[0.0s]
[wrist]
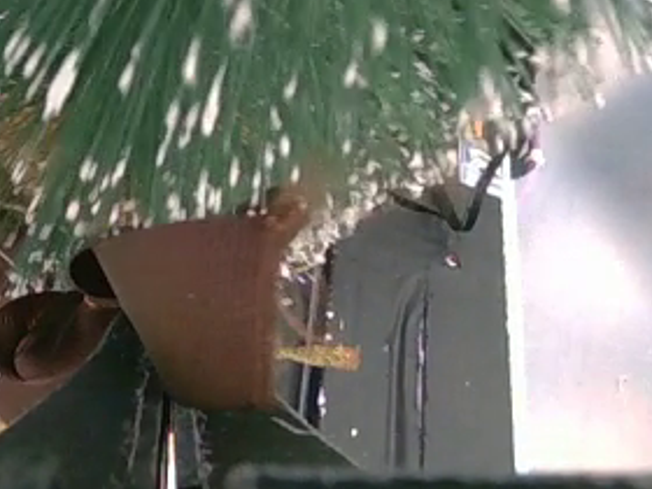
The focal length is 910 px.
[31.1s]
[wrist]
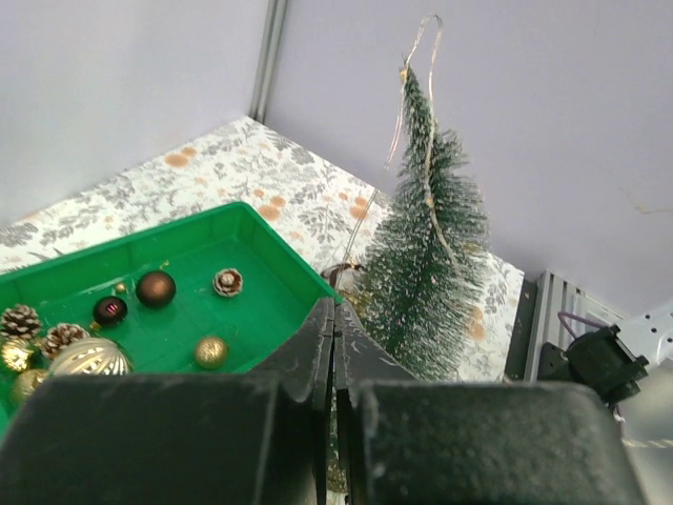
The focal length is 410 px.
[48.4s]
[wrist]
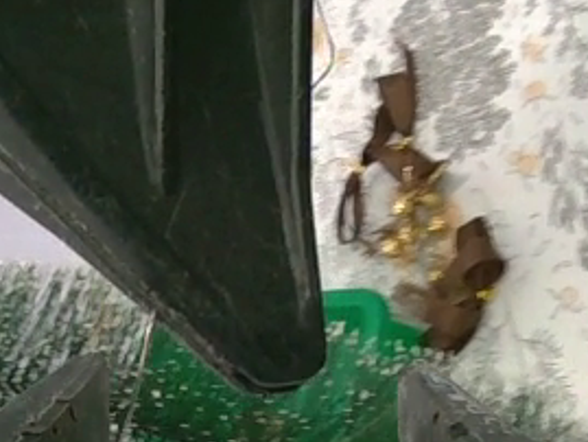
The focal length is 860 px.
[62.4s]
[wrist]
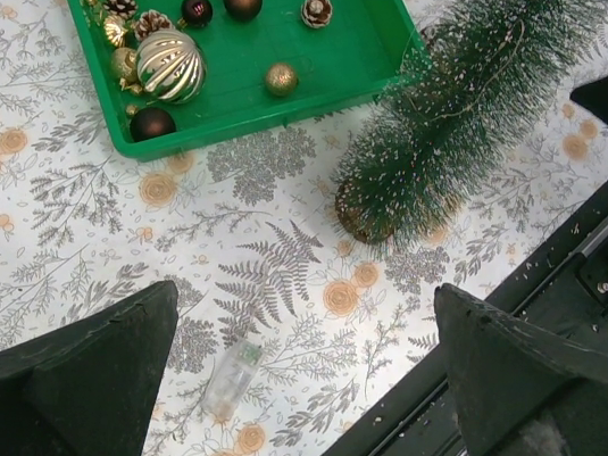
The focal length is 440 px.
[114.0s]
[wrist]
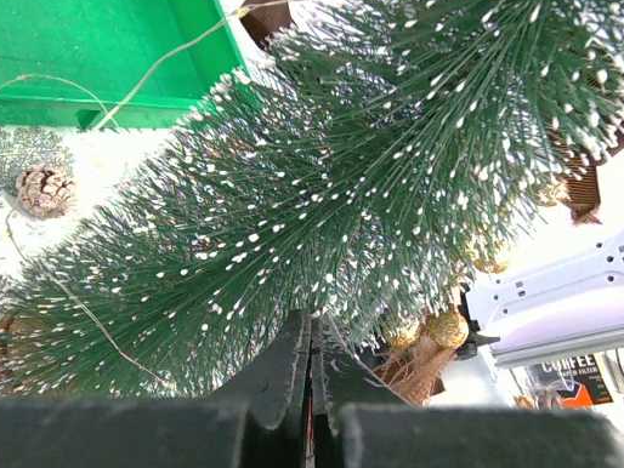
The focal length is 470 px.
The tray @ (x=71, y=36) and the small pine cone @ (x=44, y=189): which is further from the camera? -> the tray
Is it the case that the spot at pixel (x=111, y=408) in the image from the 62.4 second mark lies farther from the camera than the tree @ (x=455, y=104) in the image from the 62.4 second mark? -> nope
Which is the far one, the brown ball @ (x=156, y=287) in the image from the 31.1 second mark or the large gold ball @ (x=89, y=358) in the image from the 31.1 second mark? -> the brown ball
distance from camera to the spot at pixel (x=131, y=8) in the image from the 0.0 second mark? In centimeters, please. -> 7.3 cm
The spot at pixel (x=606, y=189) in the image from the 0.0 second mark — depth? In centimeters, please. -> 68.7 cm
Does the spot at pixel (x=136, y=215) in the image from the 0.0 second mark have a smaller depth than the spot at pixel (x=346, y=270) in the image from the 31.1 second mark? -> yep
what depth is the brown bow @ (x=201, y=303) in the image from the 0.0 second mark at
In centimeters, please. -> 9.3 cm
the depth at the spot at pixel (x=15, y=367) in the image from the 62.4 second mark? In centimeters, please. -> 7.5 cm
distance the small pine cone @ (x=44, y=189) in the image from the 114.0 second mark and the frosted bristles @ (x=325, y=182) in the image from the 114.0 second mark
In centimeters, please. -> 27.4 cm
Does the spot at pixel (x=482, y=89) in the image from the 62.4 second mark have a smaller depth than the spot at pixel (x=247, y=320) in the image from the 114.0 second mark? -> nope
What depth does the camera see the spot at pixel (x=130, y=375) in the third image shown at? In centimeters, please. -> 25.7 cm
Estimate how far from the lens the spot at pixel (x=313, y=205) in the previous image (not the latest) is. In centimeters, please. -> 52.3 cm
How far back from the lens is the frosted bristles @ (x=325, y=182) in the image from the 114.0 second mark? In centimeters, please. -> 16.4 cm
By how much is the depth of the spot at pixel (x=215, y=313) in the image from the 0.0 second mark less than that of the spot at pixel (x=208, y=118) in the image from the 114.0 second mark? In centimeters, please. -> 8.3 cm
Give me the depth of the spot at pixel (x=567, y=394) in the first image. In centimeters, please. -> 56.5 cm
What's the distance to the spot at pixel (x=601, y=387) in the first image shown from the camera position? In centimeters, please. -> 58.4 cm
